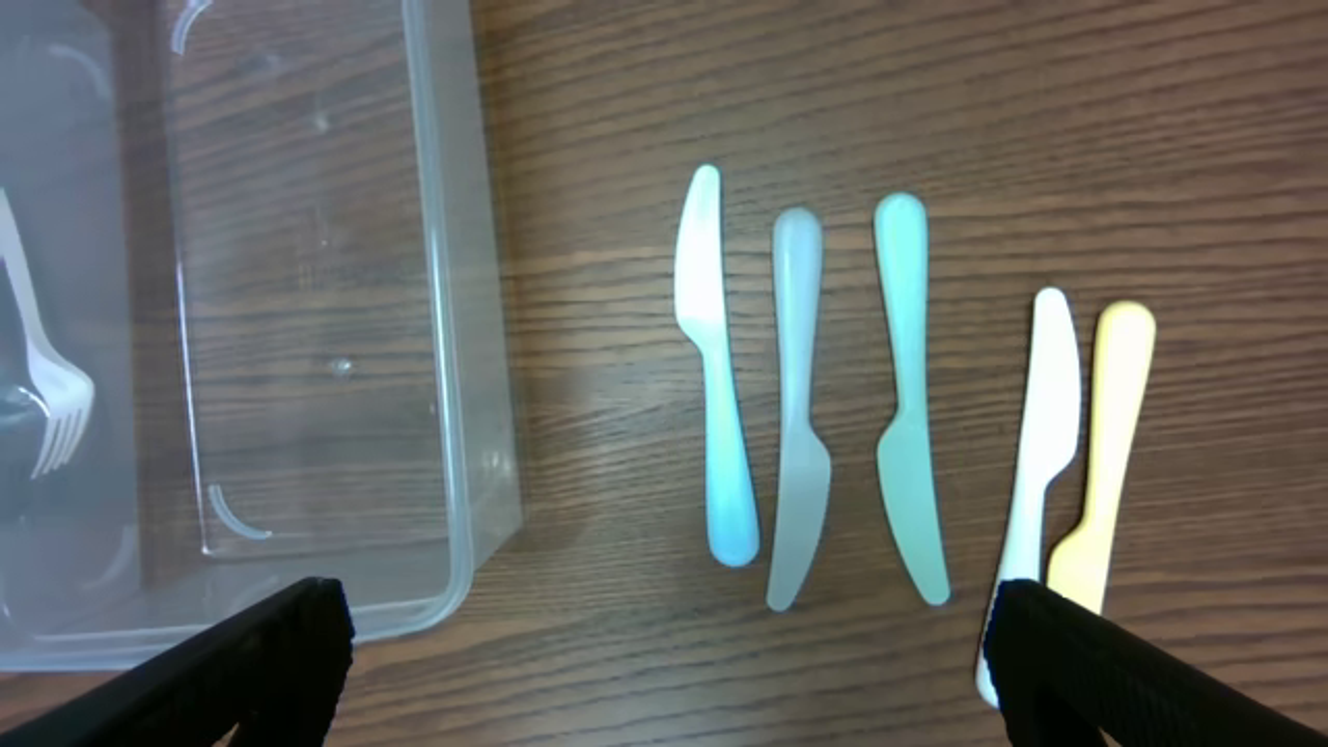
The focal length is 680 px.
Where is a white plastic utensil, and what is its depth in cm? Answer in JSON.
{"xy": [804, 457], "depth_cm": 29.4}
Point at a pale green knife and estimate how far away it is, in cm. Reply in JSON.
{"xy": [901, 214], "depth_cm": 29.2}
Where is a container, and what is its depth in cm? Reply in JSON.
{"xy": [245, 173], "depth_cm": 33.0}
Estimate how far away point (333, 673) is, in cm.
9.2
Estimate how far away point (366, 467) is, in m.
0.32
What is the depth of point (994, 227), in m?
0.29
